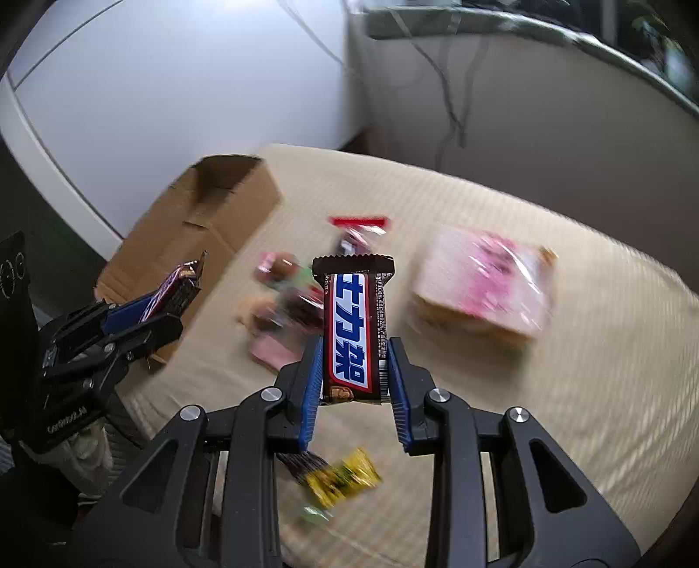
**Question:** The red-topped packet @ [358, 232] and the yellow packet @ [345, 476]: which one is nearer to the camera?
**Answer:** Comparing the red-topped packet @ [358, 232] and the yellow packet @ [345, 476], the smaller distance from the camera belongs to the yellow packet.

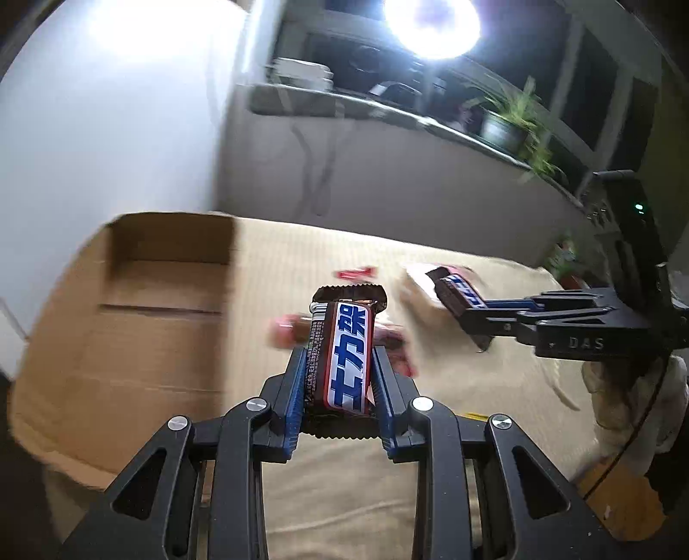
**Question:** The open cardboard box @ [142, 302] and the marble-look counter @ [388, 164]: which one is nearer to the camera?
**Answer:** Comparing the open cardboard box @ [142, 302] and the marble-look counter @ [388, 164], the smaller distance from the camera belongs to the open cardboard box.

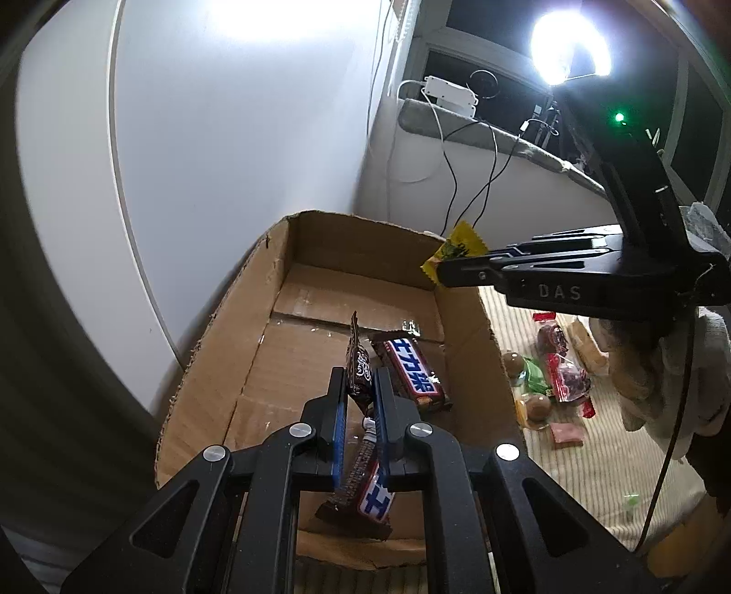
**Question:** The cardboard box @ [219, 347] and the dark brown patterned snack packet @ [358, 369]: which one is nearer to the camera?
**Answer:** Comparing the cardboard box @ [219, 347] and the dark brown patterned snack packet @ [358, 369], the smaller distance from the camera belongs to the dark brown patterned snack packet.

